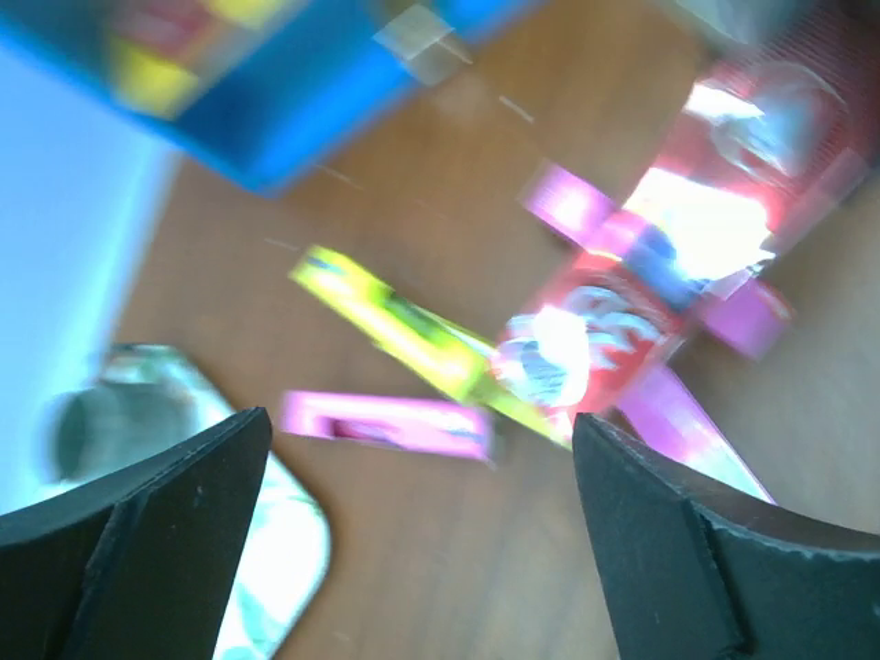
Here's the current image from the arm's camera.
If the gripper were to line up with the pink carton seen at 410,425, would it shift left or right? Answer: left
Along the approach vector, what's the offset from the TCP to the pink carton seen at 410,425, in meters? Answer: 0.120 m
